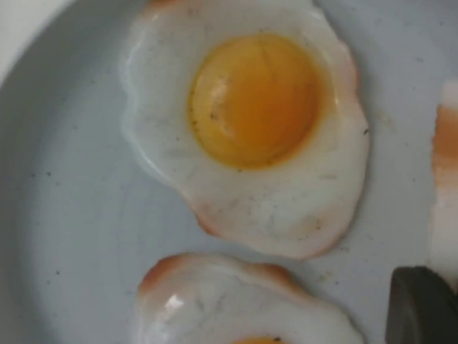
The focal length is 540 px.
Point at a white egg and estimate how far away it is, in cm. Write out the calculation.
Position in the image: (218, 300)
Edge pixels: (135, 318), (348, 318)
Size in the image = 348 - 135 = 213 px
Physical size ≈ 7.1 cm
Distance from the camera = focal length * physical size / size in the image = 540 * 7.1 / 213 = 18.0 cm
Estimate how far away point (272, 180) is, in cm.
16.8
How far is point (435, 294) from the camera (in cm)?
9.7
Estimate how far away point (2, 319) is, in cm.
16.7
